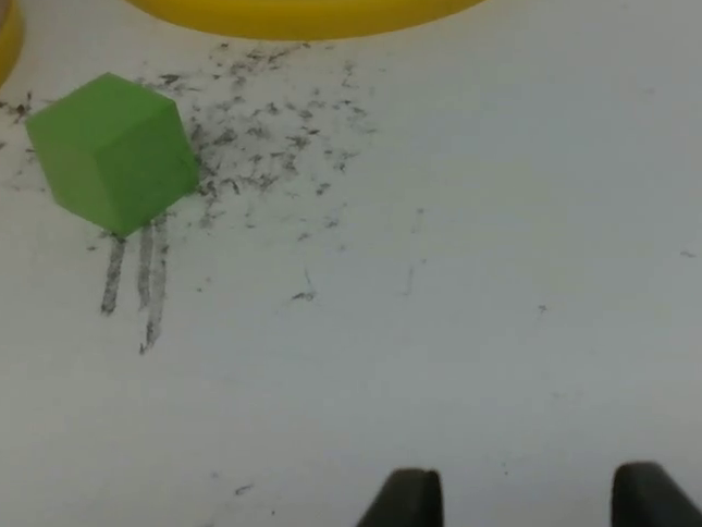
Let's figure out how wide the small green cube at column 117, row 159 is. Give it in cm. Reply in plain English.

Edge to edge, the small green cube at column 117, row 159 spans 4.9 cm.

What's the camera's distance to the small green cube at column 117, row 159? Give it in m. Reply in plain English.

In camera coordinates, the small green cube at column 117, row 159 has a depth of 0.313 m.

